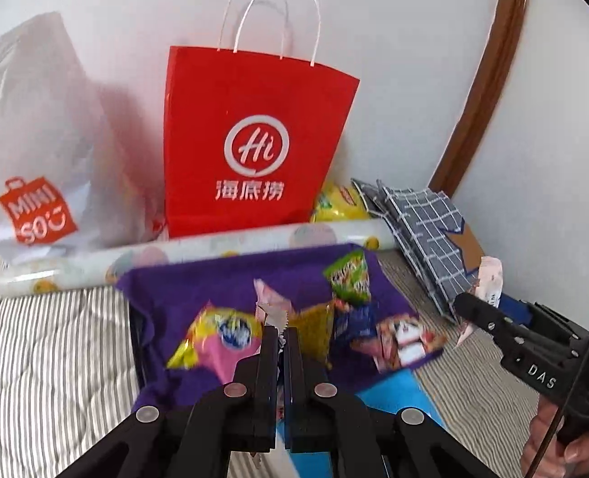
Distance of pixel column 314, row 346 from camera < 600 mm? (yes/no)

Yes

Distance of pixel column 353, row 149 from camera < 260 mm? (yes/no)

No

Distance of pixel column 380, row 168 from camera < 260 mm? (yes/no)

No

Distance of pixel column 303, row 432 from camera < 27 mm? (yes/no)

No

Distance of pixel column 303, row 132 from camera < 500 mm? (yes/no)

Yes

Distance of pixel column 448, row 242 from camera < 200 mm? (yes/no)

No

